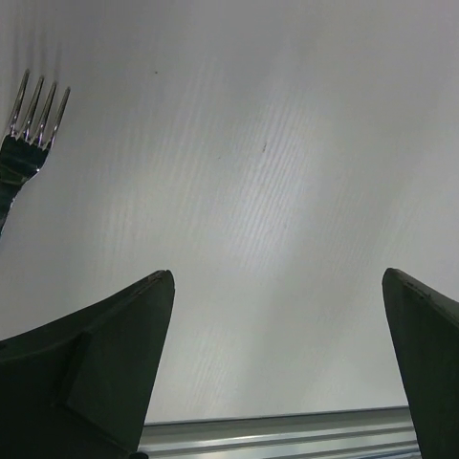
How far must I push the gripper forward so the fingertips line up with the aluminium rail located at [271, 429]?
=> Ignoring sideways offset, the aluminium rail located at [271, 429] is ahead of the fingertips along the gripper's pointing direction by 0.014 meters.
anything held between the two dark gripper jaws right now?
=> no, nothing between them
Tell me the distance between the camera and the fork located at [10, 172].
=> The distance from the camera to the fork located at [10, 172] comes out to 0.217 meters.
How much left-right adjustment before the fingers are lined up with the aluminium rail located at [271, 429]?
=> The left-right offset of the aluminium rail located at [271, 429] with respect to the end effector is 0.005 meters to the left.
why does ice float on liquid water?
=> Ice is less dense than liquid water because water expands as it freezes.
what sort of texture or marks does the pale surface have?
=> faint streaks, a few dark specks
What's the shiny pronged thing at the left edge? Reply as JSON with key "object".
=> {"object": "fork"}
